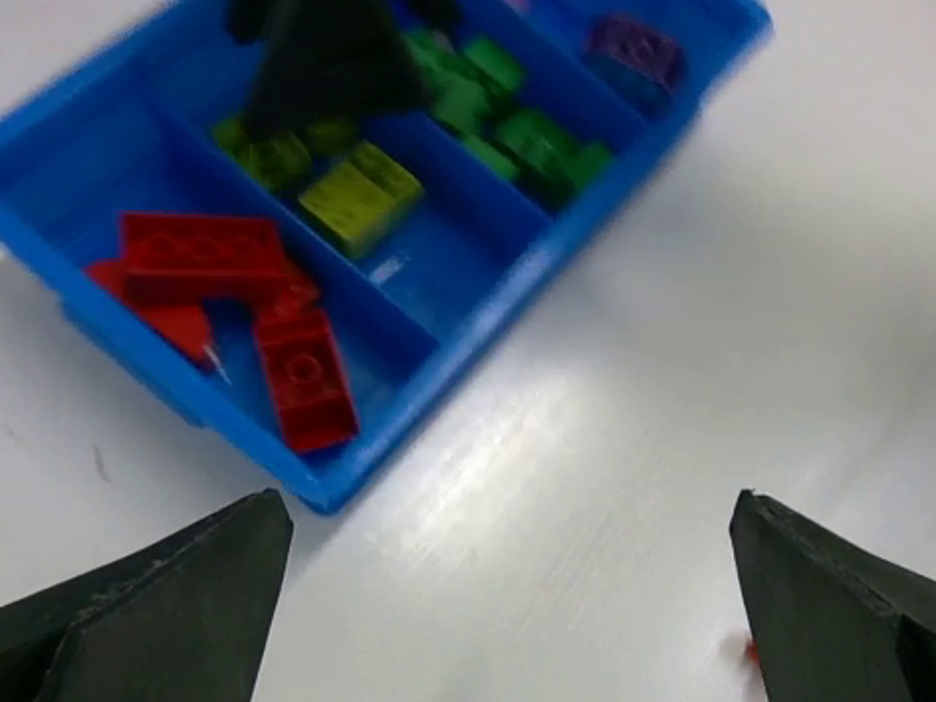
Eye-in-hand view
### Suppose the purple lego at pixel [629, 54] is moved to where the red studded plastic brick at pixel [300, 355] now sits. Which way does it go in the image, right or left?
left

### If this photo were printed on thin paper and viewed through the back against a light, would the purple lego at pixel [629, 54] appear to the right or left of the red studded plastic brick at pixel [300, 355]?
left

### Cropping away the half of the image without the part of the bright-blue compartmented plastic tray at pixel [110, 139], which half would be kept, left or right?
left

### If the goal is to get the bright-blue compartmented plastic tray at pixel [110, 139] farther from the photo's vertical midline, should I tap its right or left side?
right

